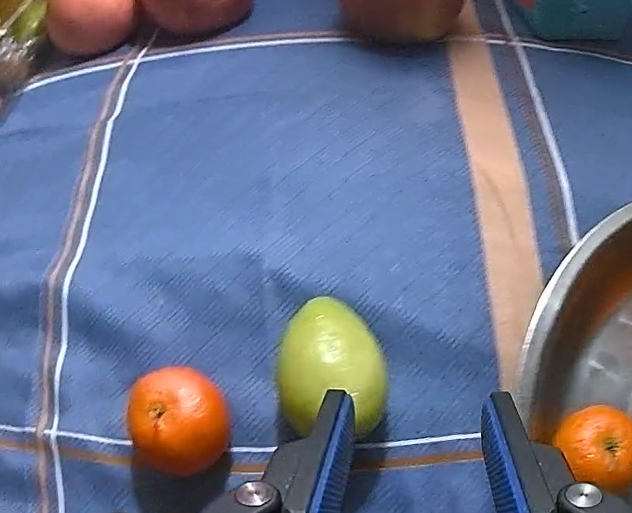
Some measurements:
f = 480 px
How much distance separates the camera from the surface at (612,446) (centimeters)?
Depth: 13.1 cm.
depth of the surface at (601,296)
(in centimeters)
It's 17.2 cm away.
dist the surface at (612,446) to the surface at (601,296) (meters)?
~0.066 m
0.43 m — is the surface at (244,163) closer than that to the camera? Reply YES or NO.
YES
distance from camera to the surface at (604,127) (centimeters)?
Close to 22.2 cm.
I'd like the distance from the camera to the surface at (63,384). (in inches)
It's roughly 7.5 in from the lens.
